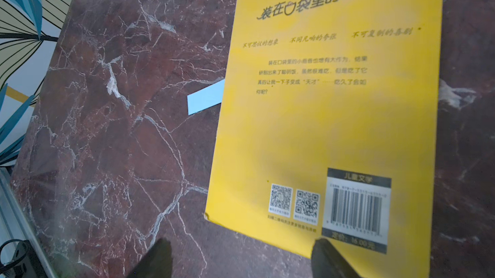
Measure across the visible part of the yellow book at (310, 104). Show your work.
Physical size ≈ 14.0 cm
Opposite edges: (223, 100), (436, 110)
Size in pixels = √((436 − 223)² + (110 − 100)²) = 213 px
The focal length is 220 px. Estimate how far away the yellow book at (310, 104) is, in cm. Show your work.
Distance = focal length × physical size / size in pixels = 220 × 14.0 / 213 = 14.5 cm
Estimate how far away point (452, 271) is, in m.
0.121
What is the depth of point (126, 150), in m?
0.273
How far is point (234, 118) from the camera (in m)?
0.182
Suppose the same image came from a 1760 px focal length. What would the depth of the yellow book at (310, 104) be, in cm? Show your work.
Distance = focal length × physical size / size in pixels = 1760 × 14.0 / 213 = 115.7 cm
